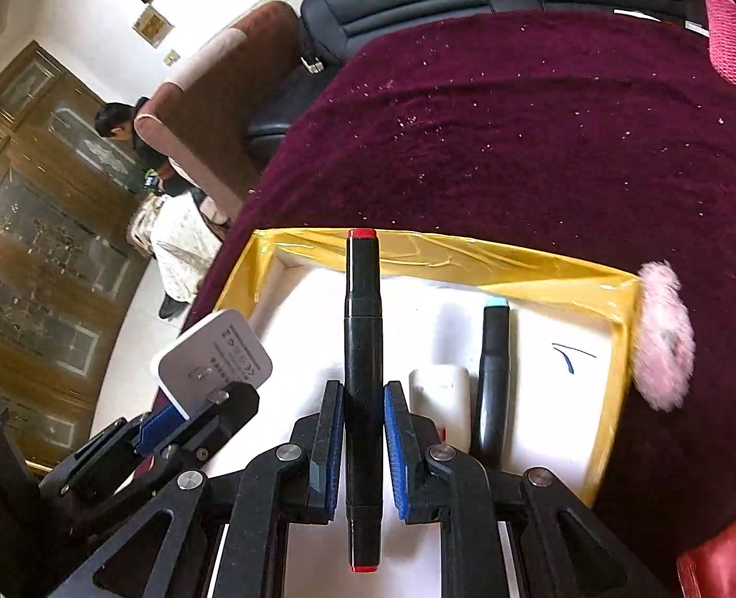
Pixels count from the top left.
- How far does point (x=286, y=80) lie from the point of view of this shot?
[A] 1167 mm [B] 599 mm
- [A]
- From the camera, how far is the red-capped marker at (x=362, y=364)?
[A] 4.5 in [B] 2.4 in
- [A]
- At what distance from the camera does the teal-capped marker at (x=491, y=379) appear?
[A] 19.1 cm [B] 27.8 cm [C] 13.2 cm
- [C]
